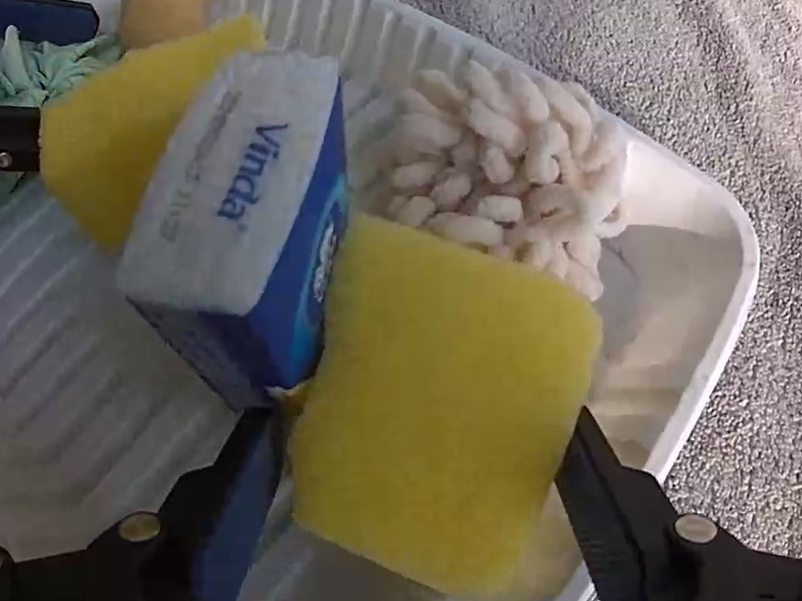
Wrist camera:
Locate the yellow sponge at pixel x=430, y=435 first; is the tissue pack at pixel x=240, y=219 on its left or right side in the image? left
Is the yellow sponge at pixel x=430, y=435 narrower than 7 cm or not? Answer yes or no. yes
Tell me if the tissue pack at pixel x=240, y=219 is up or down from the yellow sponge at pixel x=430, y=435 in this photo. up
